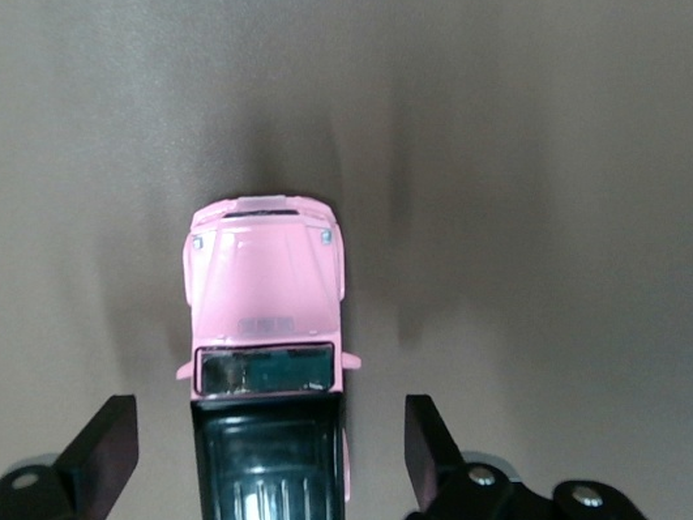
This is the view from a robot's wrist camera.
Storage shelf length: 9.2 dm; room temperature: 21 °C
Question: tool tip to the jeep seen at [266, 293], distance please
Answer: ~4.8 cm

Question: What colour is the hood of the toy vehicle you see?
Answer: The hood is pink.

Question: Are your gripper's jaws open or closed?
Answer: Your jaws are open, with a wide gap between them.

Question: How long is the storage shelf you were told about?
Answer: 9.2 dm

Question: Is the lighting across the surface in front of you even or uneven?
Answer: Uneven, with soft shadows

